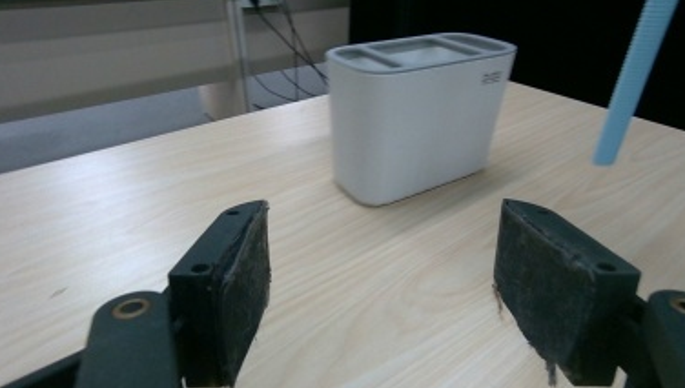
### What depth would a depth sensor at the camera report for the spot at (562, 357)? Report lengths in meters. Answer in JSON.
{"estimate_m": 0.073}

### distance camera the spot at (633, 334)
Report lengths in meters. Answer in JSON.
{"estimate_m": 0.063}

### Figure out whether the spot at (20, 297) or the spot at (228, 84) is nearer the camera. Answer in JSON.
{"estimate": "spot at (20, 297)"}

